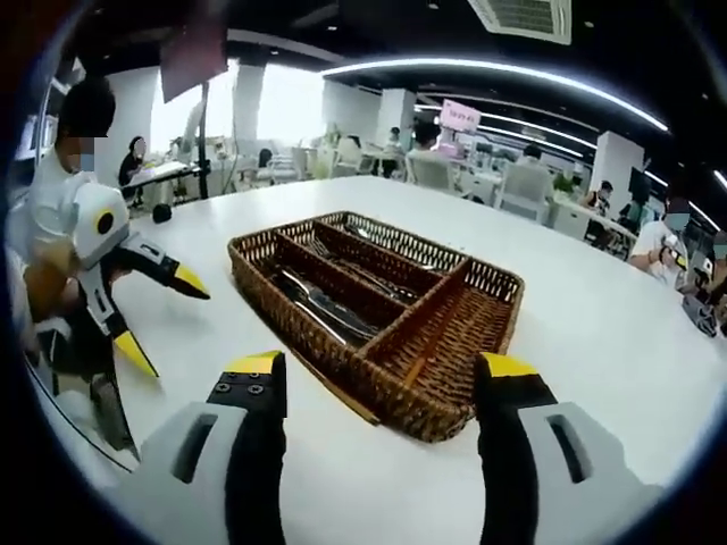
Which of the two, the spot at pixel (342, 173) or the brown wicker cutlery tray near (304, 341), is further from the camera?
the spot at pixel (342, 173)

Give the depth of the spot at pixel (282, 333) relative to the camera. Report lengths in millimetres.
about 231 millimetres

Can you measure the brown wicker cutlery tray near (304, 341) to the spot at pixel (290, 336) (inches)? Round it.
about 1 inch

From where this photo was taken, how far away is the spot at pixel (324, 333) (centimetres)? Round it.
about 18 centimetres

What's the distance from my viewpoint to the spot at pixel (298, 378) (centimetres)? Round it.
about 19 centimetres

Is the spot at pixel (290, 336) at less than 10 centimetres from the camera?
no

